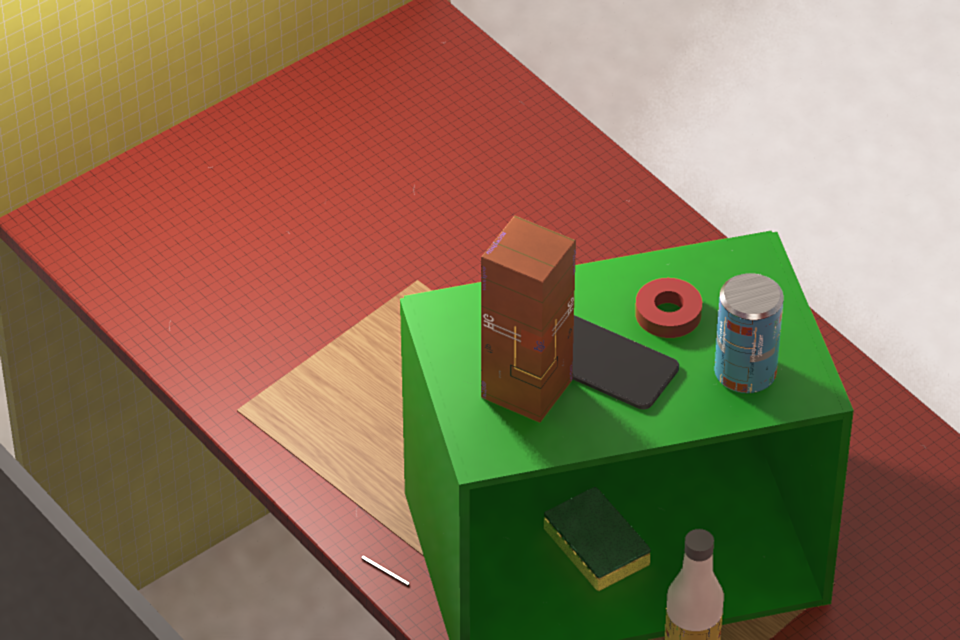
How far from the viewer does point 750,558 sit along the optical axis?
13.025ft

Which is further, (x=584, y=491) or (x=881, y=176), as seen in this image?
(x=881, y=176)

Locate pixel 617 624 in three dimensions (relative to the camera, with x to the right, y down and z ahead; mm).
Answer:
(152, 338, 3906)

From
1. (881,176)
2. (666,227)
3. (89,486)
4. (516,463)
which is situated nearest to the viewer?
(516,463)

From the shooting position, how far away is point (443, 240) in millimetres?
4331

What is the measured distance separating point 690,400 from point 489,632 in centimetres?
38.4

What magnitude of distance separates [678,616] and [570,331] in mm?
340

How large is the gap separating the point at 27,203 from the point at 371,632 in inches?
36.82

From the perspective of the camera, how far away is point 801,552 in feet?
13.045

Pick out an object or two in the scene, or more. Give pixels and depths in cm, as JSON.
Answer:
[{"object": "phone", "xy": [619, 365], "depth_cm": 373.5}]

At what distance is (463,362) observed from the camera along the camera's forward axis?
3749 mm

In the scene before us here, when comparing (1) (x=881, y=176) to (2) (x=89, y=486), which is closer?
(2) (x=89, y=486)

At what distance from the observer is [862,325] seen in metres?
5.384

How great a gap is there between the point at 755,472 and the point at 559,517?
0.247 meters

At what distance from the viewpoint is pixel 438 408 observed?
12.150 feet

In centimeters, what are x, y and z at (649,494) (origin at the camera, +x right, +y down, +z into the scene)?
(19.4, 20.0, 403.5)

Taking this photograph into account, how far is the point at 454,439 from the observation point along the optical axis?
367.4 centimetres

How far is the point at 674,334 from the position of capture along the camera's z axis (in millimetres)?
3769
